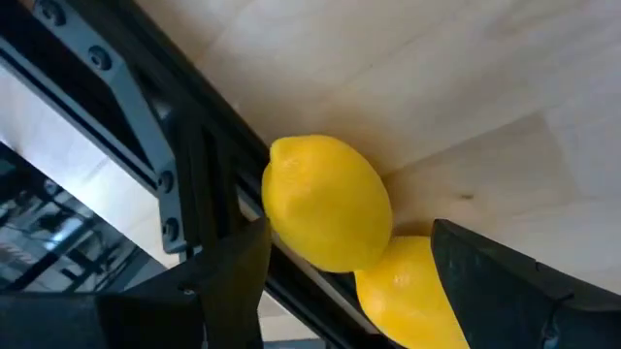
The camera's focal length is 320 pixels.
[request] Tell me if the lemon seen at (326,204) would slide into a 70 millimetres opening without touching the sides. Answer in JSON.
[reply] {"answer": true}
[request] From where this photo was taken, how far away is the lemon seen at (326,204)? (Unit: mm) Answer in JSON.
[reply] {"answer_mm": 121}
